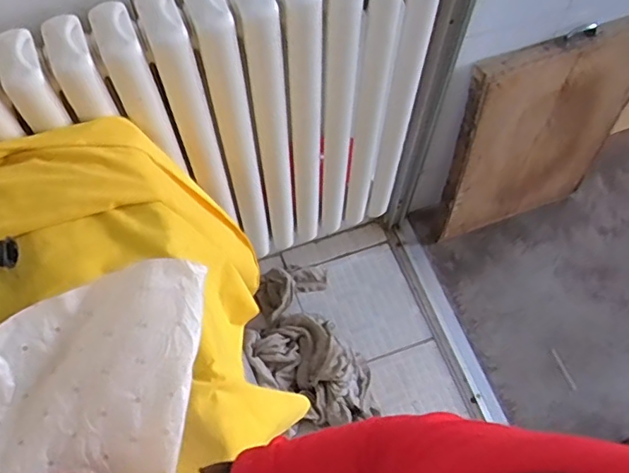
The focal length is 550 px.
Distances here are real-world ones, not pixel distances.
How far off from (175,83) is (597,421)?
134.7cm

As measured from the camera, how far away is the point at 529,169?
57.49 inches

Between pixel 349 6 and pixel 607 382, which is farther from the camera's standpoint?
pixel 607 382

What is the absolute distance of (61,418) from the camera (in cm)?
50.7

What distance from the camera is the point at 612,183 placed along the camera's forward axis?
66.93 inches

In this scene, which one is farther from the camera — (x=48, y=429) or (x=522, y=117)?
(x=522, y=117)

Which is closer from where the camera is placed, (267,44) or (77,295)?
(77,295)

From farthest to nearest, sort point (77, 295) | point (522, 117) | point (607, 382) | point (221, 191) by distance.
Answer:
point (607, 382) → point (522, 117) → point (221, 191) → point (77, 295)

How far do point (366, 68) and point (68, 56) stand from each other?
430 mm

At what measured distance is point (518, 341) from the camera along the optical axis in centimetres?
147.2

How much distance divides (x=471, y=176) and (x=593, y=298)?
0.535m

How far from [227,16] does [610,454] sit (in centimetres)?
62.0

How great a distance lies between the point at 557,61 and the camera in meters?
1.174

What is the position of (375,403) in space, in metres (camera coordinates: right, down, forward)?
(0.157, 0.426, 1.382)

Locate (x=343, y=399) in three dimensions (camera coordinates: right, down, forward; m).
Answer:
(0.071, 0.401, 1.327)

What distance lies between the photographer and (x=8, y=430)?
0.514 m

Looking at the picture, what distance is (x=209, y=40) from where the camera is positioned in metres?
0.702

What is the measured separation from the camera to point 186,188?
2.590 feet

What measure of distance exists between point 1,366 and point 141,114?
0.380 m

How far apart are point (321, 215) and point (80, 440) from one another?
81.3 centimetres

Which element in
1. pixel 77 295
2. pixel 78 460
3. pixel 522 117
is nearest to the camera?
pixel 78 460

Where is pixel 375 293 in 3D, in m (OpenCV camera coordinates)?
(0.169, 0.161, 1.527)

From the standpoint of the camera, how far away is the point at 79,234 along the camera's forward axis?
24.85 inches
